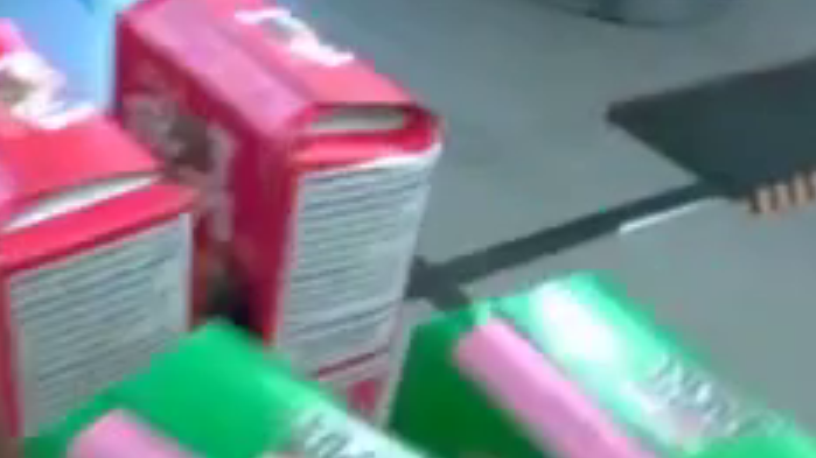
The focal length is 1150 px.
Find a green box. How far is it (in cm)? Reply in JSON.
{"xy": [211, 452], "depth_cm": 15.4}
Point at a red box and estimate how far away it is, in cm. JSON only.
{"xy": [288, 131], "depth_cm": 22.7}
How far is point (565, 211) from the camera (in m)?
2.347
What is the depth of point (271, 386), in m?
0.166
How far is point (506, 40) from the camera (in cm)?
294.5
